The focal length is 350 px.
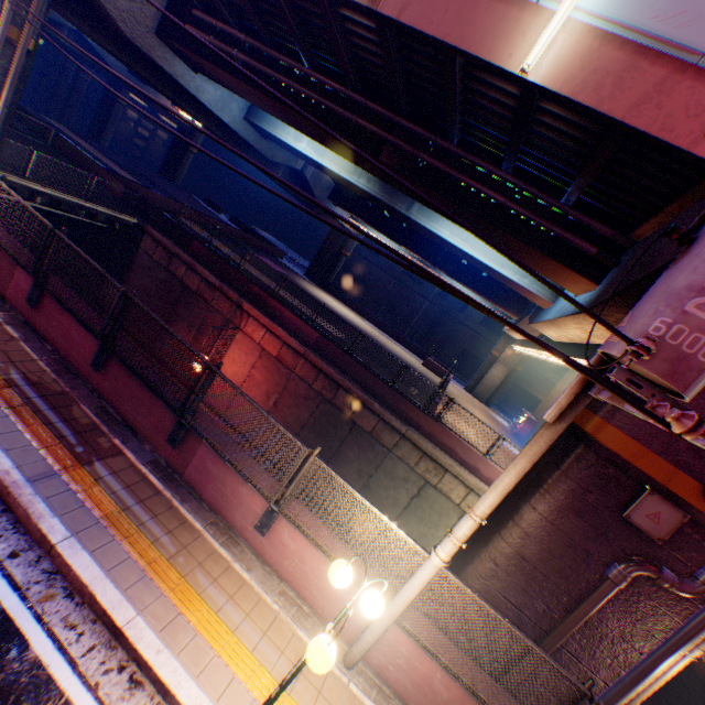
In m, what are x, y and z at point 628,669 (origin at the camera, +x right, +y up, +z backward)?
(4.28, -4.91, -5.46)

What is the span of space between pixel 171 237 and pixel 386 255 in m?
20.6

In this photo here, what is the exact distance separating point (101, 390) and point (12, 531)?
304 centimetres

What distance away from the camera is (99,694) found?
148 inches

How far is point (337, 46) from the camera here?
912cm

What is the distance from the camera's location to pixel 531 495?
20.2ft

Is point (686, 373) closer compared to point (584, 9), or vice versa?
point (686, 373)

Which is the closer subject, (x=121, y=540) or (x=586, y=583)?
(x=121, y=540)

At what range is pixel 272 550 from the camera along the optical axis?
5934 millimetres

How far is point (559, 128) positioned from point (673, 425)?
7.79 m

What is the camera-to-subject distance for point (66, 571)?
444 cm

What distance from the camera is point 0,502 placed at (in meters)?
4.71

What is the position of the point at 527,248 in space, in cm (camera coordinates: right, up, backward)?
(482, 287, -973)

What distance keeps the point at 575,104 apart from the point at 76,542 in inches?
406

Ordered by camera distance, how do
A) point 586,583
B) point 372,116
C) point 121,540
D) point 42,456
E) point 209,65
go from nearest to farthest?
point 121,540, point 42,456, point 586,583, point 372,116, point 209,65

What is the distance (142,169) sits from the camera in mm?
39656

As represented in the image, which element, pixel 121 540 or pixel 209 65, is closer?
pixel 121 540

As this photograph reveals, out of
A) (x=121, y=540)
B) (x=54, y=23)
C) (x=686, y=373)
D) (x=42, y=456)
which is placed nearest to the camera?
(x=686, y=373)

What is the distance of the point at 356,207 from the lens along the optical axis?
28203 millimetres

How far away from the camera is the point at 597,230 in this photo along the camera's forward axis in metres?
8.76

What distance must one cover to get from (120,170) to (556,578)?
129 feet

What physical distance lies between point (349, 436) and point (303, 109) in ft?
42.9

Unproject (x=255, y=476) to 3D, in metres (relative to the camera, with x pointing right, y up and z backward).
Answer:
(-1.60, -2.03, -5.77)
